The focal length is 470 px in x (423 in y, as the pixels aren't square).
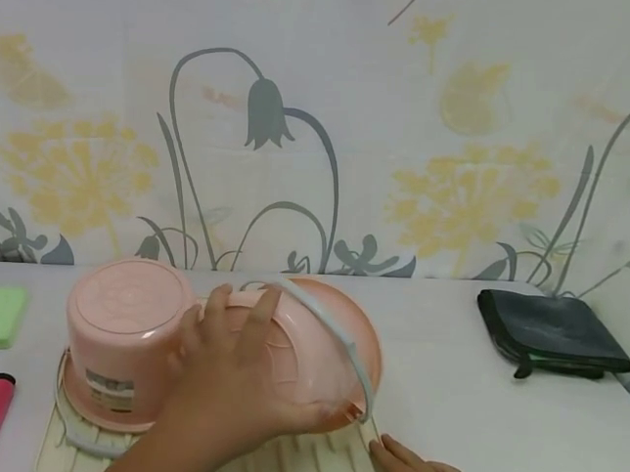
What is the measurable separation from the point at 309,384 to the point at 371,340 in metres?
0.13

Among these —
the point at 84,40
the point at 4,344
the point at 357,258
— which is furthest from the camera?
the point at 357,258

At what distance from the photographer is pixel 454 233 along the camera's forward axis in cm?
83.3

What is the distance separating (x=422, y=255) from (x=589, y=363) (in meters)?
0.25

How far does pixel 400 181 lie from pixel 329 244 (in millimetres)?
167

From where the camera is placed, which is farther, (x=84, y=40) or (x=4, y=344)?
(x=4, y=344)

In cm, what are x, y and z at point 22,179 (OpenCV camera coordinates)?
(-41.5, -8.7, 60.2)

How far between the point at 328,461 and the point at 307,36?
547 millimetres

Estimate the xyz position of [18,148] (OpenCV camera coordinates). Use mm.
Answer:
(-400, -130, 567)

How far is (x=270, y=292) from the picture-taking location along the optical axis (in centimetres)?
46.3

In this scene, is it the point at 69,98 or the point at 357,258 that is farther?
the point at 357,258

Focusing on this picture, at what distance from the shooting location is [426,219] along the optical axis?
31.54 inches

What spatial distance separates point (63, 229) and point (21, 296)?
12.9cm

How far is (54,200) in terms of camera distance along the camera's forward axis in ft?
2.10

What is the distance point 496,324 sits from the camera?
812 mm

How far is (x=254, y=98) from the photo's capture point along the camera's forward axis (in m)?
0.59

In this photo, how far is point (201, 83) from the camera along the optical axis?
566 millimetres

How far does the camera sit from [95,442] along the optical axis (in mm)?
532

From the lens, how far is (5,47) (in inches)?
18.62

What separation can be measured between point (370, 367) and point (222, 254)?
33.2 centimetres

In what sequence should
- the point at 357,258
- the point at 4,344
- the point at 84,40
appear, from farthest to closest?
the point at 357,258, the point at 4,344, the point at 84,40

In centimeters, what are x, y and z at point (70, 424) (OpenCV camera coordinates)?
(-28.6, 25.0, 53.5)

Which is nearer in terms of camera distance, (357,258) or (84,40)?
(84,40)
